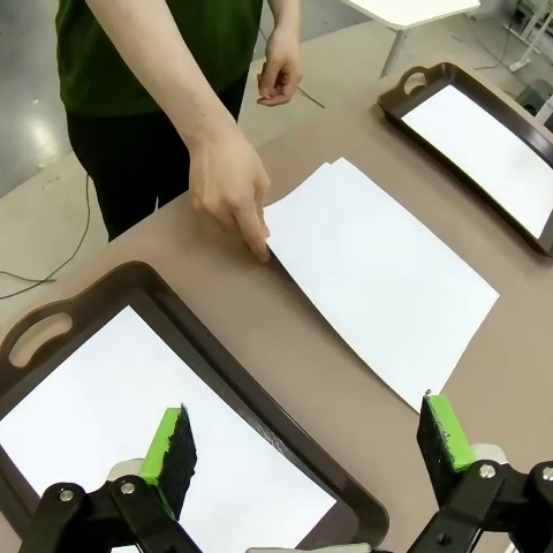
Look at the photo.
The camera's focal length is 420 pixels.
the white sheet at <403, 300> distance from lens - 49.2 cm.
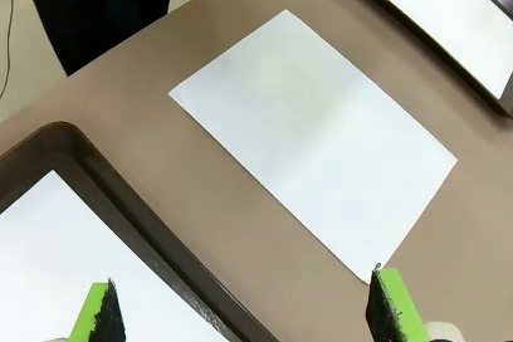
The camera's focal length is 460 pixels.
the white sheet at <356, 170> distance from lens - 49.0 cm.
